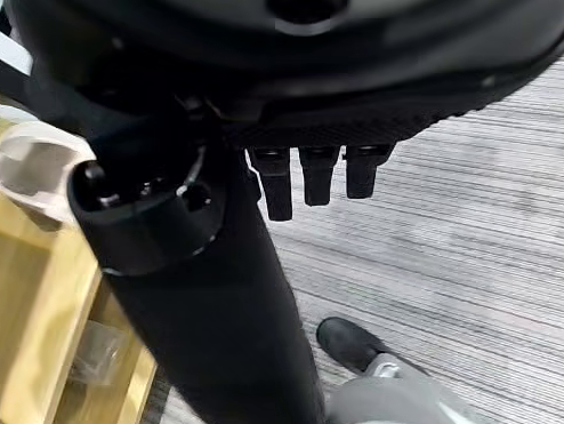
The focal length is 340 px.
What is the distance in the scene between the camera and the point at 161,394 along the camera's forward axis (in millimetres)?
636

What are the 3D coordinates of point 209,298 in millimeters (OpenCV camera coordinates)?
(-15, 18, 72)

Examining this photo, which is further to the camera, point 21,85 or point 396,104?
point 21,85

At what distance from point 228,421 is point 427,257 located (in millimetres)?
531

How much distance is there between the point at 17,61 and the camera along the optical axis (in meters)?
0.304

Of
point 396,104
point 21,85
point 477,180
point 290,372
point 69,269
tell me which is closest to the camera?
point 396,104

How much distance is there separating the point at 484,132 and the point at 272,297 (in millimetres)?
610

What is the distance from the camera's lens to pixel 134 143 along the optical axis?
65 mm

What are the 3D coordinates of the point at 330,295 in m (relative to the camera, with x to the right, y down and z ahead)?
(0.083, 0.142, 0.586)

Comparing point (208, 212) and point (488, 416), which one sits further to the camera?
point (488, 416)

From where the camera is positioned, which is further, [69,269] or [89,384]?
[89,384]

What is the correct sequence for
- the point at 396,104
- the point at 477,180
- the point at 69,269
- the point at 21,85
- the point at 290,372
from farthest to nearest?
the point at 477,180, the point at 69,269, the point at 21,85, the point at 290,372, the point at 396,104

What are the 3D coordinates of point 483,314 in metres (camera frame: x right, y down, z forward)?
(0.301, 0.154, 0.519)

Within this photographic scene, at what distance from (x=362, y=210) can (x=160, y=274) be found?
56.0 centimetres

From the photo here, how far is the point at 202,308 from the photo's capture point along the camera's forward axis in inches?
2.86

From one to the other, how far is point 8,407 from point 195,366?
0.484 metres

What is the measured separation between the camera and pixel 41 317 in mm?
413

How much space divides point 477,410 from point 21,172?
0.685m

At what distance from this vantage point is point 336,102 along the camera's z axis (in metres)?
0.060

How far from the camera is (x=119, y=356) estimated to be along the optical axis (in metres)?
0.564

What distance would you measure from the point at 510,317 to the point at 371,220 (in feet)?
0.807

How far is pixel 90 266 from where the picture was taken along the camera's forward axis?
0.415m

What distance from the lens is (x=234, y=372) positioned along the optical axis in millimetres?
81
